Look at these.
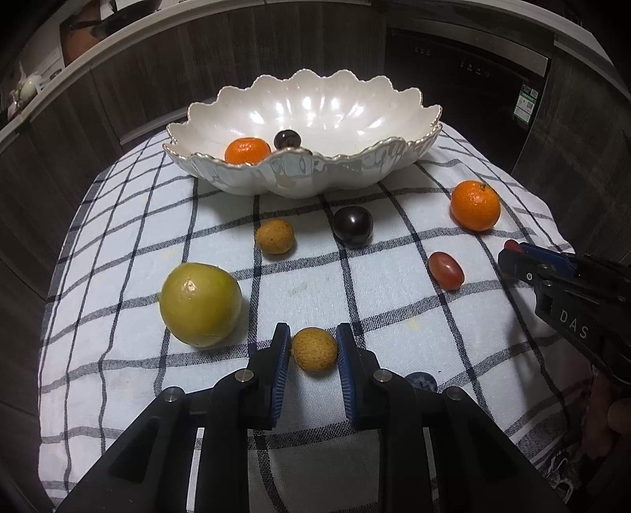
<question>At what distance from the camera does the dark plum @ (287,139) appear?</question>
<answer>~0.221 m</answer>
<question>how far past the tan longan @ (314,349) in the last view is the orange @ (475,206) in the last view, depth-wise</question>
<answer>~0.049 m</answer>
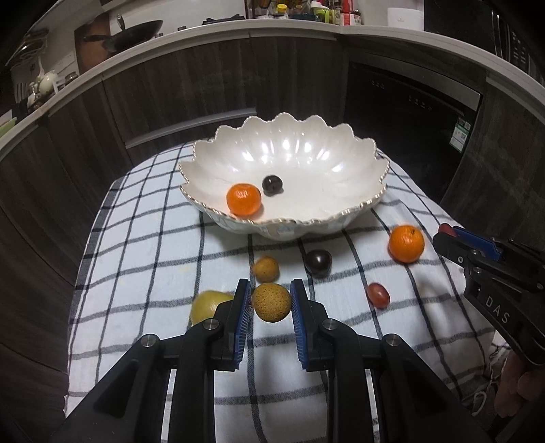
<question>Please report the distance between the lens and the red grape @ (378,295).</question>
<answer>~0.179 m</answer>
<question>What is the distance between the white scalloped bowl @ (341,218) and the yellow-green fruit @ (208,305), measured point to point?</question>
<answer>~0.136 m</answer>
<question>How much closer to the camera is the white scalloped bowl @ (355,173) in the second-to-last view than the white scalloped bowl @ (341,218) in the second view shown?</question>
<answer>0.030 m</answer>
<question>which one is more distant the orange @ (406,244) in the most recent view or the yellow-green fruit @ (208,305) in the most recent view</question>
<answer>The orange</answer>
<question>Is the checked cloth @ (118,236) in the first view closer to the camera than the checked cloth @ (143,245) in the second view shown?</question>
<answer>Yes</answer>
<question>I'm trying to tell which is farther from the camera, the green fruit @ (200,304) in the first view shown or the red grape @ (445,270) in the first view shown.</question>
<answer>The red grape</answer>
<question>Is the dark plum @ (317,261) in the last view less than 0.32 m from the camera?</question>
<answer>Yes</answer>
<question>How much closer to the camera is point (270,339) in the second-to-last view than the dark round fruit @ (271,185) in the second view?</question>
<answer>0.145 m</answer>
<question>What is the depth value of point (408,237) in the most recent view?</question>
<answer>~0.197 m</answer>
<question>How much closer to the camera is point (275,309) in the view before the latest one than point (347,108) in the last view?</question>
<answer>0.614 m</answer>
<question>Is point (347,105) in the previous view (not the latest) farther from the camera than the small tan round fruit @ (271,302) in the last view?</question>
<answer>Yes</answer>
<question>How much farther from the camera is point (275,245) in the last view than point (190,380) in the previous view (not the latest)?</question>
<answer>0.125 m</answer>
